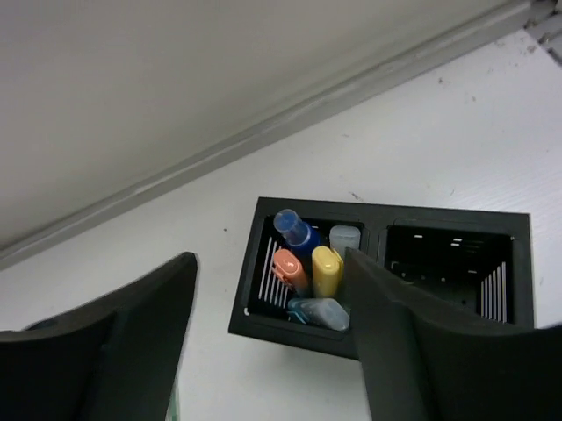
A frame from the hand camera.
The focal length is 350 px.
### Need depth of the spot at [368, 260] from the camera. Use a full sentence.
The camera sees the spot at [368, 260] at a depth of 12.7 centimetres.

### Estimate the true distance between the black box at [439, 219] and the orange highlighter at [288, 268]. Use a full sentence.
The distance separating the black box at [439, 219] and the orange highlighter at [288, 268] is roughly 10.6 centimetres.

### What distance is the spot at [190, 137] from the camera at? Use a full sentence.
The depth of the spot at [190, 137] is 47.0 centimetres.

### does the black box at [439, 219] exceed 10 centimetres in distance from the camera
Yes

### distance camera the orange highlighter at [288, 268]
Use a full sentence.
From the viewpoint of this photo, the orange highlighter at [288, 268] is 23.9 centimetres away.

